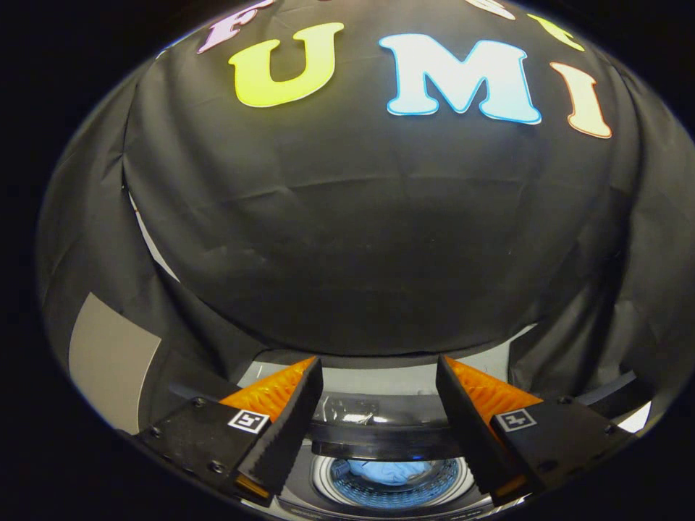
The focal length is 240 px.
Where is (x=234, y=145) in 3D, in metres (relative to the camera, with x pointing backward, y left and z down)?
(-0.509, 0.316, -0.350)

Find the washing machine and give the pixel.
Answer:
(388, 441)

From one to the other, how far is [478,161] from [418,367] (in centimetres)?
87.8

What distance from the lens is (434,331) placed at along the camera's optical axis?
0.81 meters

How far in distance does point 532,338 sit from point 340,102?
3.897 ft

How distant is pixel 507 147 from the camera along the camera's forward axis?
0.38m

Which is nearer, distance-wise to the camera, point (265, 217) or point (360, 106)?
point (360, 106)

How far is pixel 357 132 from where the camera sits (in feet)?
1.49

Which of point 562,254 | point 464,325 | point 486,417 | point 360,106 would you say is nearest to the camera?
point 486,417

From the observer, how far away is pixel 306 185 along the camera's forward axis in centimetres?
56.3

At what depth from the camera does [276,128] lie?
47.7 centimetres

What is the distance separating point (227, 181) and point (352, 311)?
0.62 m

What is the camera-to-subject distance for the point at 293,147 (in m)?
0.51

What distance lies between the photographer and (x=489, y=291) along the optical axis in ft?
2.14

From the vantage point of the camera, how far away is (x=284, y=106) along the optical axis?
437 mm

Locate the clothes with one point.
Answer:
[388,469]

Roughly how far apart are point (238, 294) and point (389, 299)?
0.56m

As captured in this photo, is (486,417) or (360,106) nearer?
(486,417)

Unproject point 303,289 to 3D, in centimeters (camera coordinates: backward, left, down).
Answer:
(-77.5, 14.7, 11.0)
